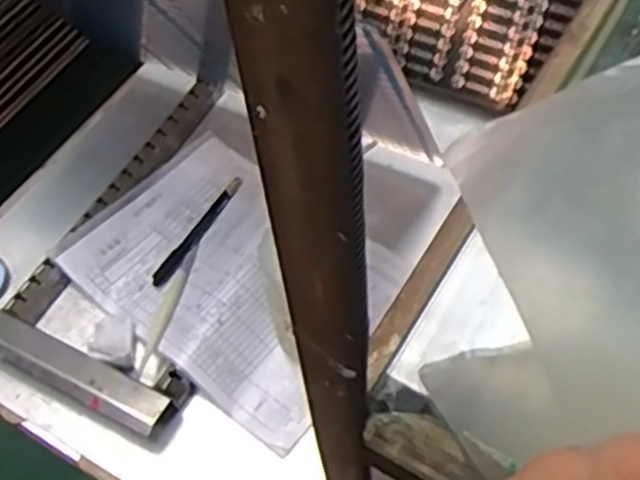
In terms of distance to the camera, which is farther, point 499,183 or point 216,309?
point 216,309

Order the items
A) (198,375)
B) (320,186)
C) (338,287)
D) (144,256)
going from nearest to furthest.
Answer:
(320,186) → (338,287) → (198,375) → (144,256)

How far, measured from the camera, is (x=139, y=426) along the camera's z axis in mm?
612

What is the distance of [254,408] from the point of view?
25.16 inches

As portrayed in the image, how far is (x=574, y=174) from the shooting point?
27.5cm

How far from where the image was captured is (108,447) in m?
0.63

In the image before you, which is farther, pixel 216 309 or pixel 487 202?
pixel 216 309

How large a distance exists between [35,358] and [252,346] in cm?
18.2

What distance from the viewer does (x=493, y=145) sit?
276mm

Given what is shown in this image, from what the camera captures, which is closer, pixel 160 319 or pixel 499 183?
pixel 499 183

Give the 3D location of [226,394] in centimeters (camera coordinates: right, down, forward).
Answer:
(-7.8, 12.9, 64.0)

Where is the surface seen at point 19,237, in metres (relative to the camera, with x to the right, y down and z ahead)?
(-0.289, -0.002, 0.742)

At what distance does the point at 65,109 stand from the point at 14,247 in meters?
0.39

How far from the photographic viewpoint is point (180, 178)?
766 mm

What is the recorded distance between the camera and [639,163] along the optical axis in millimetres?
270

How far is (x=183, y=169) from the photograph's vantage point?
2.530ft

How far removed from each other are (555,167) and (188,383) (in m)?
0.44

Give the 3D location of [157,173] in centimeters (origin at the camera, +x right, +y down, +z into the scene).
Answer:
(-16.2, -6.7, 76.8)

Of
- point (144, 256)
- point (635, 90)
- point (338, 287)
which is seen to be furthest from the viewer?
point (144, 256)

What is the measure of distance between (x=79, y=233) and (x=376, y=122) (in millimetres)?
319

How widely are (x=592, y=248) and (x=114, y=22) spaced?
37.54 inches

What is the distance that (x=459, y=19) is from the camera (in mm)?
766

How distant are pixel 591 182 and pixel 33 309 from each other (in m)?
0.56
